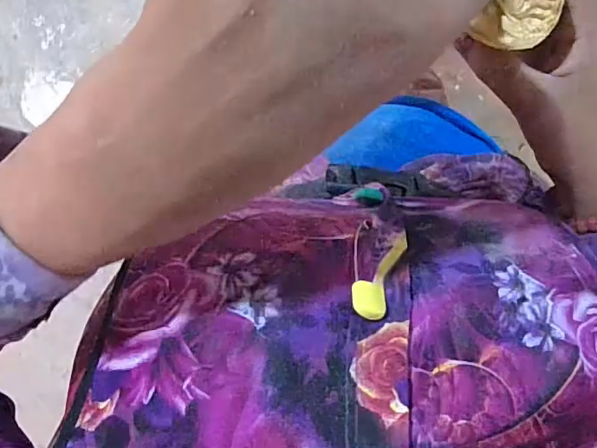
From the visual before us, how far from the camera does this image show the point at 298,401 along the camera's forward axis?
0.563ft

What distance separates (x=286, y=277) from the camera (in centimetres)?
20.2

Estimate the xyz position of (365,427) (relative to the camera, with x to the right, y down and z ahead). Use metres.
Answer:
(0.022, 0.067, 0.167)

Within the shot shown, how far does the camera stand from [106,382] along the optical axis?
18.4cm

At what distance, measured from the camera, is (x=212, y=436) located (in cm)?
16.5

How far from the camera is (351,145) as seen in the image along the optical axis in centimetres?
32.3

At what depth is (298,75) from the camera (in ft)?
0.410

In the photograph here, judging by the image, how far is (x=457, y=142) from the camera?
1.136ft

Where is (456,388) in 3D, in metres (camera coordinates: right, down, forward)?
(0.054, 0.056, 0.172)

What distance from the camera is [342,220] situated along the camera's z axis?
0.232 m

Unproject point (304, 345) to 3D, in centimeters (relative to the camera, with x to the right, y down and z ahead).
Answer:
(0.2, 4.3, 18.4)

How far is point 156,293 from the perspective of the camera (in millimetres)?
207
